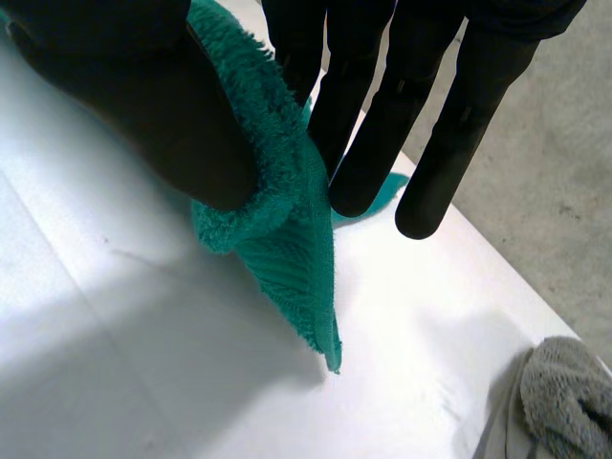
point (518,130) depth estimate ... 20.7 in
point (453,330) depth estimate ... 12.8 in
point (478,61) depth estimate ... 4.1 in
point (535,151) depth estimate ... 20.5 in
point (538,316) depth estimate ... 19.3 in
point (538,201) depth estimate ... 21.0 in
